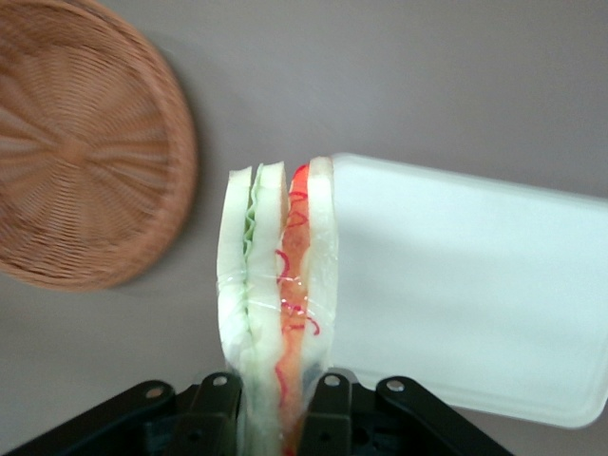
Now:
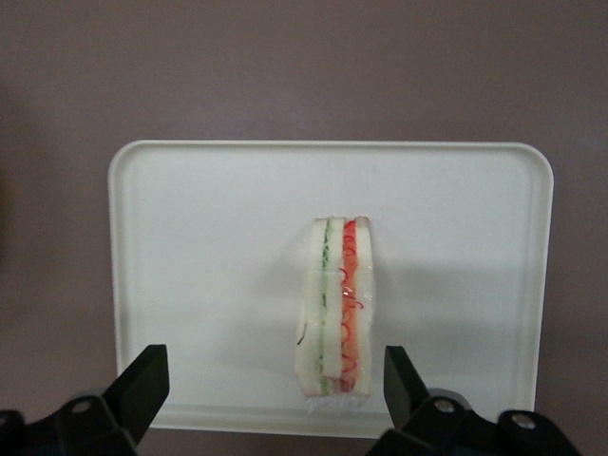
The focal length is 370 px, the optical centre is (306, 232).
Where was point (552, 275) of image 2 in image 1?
out of view
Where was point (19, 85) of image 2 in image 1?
[255, 89]
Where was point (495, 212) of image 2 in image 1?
out of view
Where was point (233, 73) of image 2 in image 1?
[436, 114]
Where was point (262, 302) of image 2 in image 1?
[415, 296]
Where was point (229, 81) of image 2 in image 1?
[431, 119]
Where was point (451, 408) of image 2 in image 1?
on the gripper
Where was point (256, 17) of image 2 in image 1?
[466, 71]
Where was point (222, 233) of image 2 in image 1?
[397, 238]
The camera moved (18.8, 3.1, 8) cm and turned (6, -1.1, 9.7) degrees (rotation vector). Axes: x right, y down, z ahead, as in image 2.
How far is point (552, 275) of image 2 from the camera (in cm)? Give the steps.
Same point in image 1: out of view, so can't triangulate
Depth by eye ≈ 31.8 cm
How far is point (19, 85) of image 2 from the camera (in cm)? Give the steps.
Same point in image 1: (255, 89)
Lens distortion: small
Corrected for the turn = (255, 89) rotated by (-6, 1.1, -9.7) degrees = (244, 142)
Disparity in x = 244 − 19 = 225 px
Pixels from centre = 244 − 306 = -62 px
Depth = (focal length × move right − pixels from centre × move ahead) / disparity = (370 × 18.8 − (-62) × 8) / 225 = (6956 − (-496)) / 225 = 7452 / 225 = 33.1 cm
